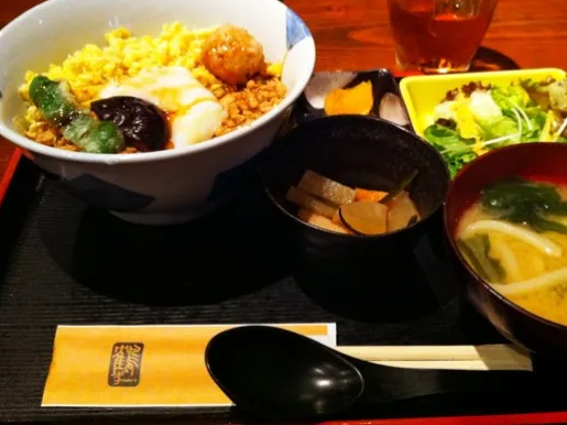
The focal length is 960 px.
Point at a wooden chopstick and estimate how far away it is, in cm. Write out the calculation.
Location: (445, 356)
Opposite edges: (337, 349), (531, 360)
Span in pixels = √((531 − 337)² + (360 − 349)²) = 194 px
Real span ≈ 8.6 cm
Depth = focal length × real span ÷ span in pixels = 960 × 8.6 ÷ 194 = 42.6 cm
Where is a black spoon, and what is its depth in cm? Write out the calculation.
Location: (327, 376)
Opposite edges: (205, 362), (525, 389)
Span in pixels = √((525 − 205)² + (389 − 362)²) = 321 px
Real span ≈ 13.9 cm
Depth = focal length × real span ÷ span in pixels = 960 × 13.9 ÷ 321 = 41.6 cm
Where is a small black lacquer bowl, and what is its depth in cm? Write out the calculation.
Location: (355, 167)
Opposite edges: (260, 172), (447, 185)
Span in pixels = √((447 − 260)² + (185 − 172)²) = 187 px
Real span ≈ 9.4 cm
Depth = focal length × real span ÷ span in pixels = 960 × 9.4 ÷ 187 = 48.3 cm
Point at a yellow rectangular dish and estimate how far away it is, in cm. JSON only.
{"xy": [443, 84], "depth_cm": 56.8}
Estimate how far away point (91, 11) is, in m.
0.517
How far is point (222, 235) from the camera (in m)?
0.483
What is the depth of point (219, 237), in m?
0.482
